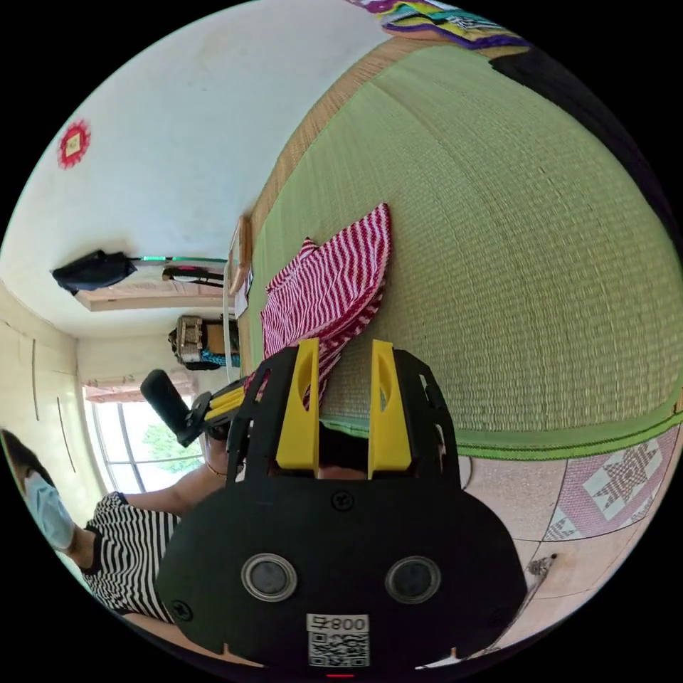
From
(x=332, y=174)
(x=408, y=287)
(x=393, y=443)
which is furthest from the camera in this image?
(x=332, y=174)

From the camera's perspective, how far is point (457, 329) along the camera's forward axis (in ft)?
0.465

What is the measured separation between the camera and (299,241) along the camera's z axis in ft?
1.271

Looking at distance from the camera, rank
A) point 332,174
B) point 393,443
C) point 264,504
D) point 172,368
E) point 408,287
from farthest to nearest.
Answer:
point 172,368
point 332,174
point 408,287
point 393,443
point 264,504

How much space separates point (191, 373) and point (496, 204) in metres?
3.219

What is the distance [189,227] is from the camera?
32.00 inches

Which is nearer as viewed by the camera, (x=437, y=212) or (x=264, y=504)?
(x=264, y=504)

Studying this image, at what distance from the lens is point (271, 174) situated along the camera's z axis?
0.630 metres

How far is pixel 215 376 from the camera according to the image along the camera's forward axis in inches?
101.35

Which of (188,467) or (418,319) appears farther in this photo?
(188,467)

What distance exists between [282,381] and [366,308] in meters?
0.146

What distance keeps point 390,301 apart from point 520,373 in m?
0.135

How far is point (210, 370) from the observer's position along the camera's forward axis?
8.098 ft

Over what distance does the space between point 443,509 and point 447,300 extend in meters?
0.148

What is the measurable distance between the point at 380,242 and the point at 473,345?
14.4cm

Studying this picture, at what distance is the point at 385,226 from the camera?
19.2cm

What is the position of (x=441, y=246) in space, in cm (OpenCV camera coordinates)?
(8.6, -8.7, 14.7)

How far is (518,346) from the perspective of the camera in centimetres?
10.4

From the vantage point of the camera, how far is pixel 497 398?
11.5 cm

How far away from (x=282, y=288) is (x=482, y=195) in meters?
0.402

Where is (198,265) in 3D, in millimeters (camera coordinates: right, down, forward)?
(-1031, -590, 1160)

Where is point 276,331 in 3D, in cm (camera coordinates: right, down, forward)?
(-15.7, -3.9, 47.0)
